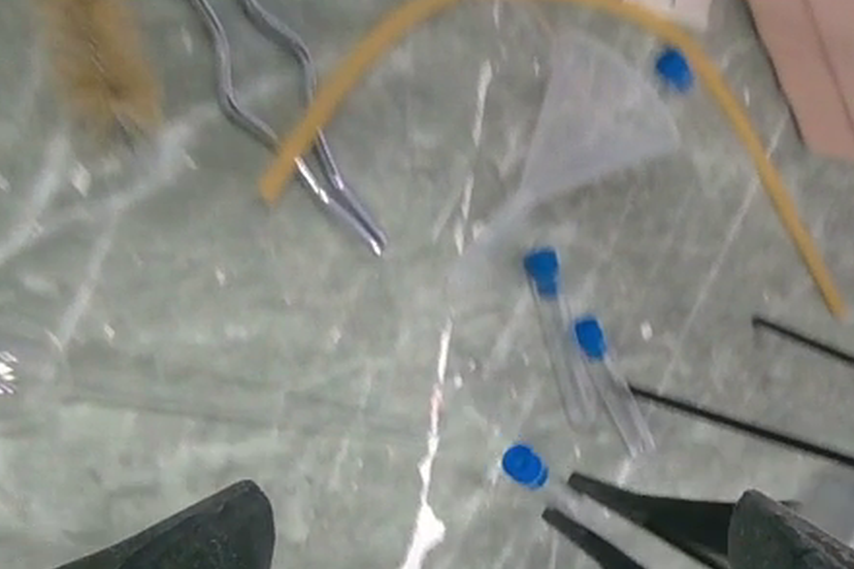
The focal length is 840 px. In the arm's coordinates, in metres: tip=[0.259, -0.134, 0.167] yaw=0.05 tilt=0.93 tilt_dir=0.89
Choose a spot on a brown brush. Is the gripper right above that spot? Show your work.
Brown brush: pixel (96, 45)
Going straight down, the gripper lands at: (175, 352)
Offset right in the picture ≈ -0.015 m
Offset up in the picture ≈ 0.090 m
Picture right, in the arm's axes = (cos(yaw), sin(yaw)) = (cos(0.05), sin(0.05)) = (0.999, 0.050)
Picture up, in the arm's axes = (-sin(yaw), cos(yaw)) = (-0.050, 0.999)
Move = offset right × picture right + offset up × picture up = -0.015 × (0.999, 0.050) + 0.090 × (-0.050, 0.999) = (-0.019, 0.089) m
Goal = tip + move = (0.259, -0.134) + (-0.019, 0.089) = (0.240, -0.045) m
Length of the move = √((-0.019)² + 0.089²) = 0.091 m
Lined up (within 0.02 m)? 0.091 ≥ 0.02, so no
